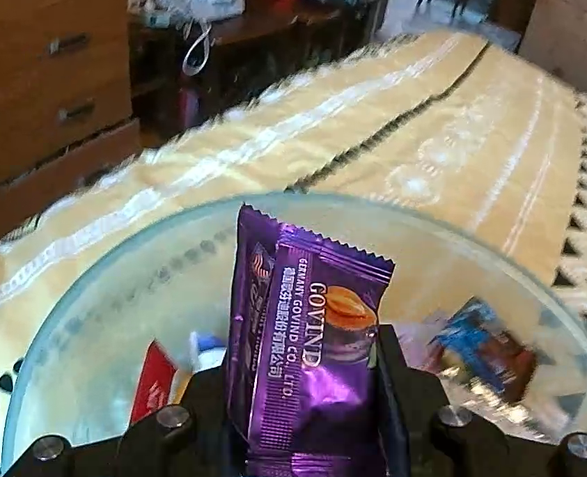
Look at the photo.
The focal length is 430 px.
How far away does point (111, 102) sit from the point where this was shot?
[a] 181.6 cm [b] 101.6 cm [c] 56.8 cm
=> [b] 101.6 cm
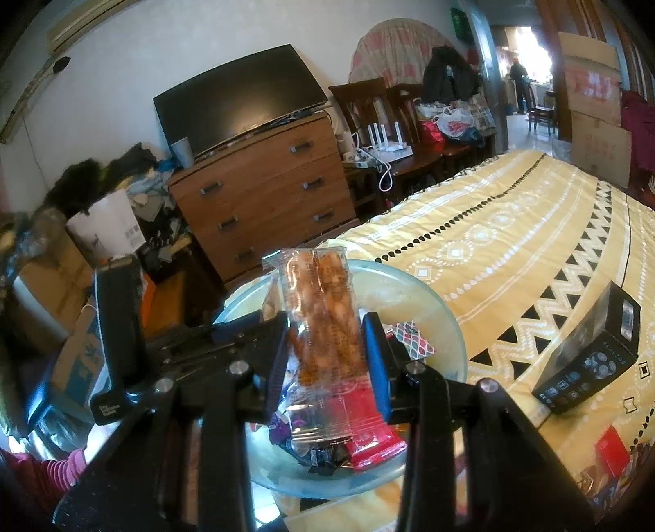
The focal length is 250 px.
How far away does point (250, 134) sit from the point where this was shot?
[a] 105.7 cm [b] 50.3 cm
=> [a] 105.7 cm
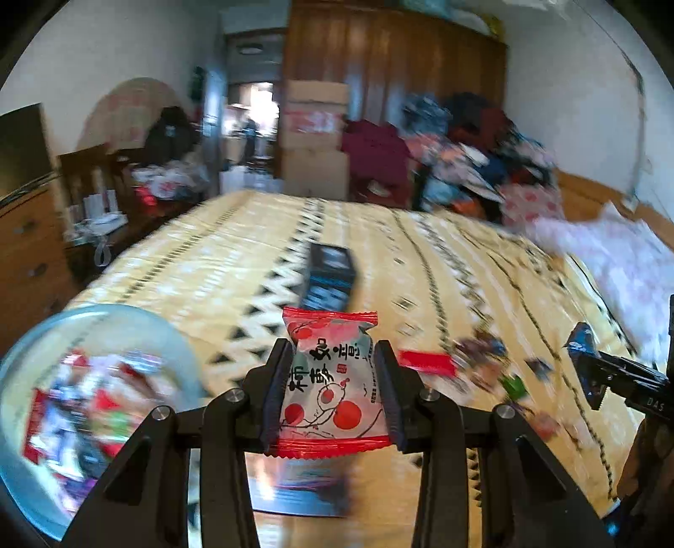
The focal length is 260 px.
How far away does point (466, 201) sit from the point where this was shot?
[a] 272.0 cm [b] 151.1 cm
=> [b] 151.1 cm
